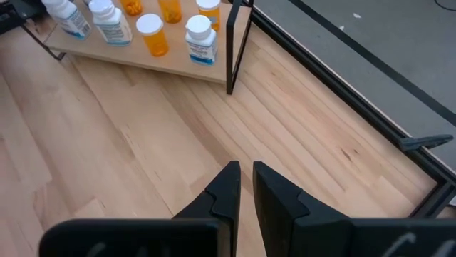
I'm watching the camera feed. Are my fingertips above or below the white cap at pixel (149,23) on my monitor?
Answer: below
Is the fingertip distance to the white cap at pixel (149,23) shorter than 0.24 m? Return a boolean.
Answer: false
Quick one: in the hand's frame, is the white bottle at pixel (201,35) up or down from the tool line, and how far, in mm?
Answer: 66 mm up
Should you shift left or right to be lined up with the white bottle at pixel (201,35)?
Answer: left
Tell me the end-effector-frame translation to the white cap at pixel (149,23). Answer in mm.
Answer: 144 mm left / 86 mm up / 347 mm forward
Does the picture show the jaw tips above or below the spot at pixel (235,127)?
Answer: below
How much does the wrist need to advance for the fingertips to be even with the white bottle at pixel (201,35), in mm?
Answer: ~311 mm
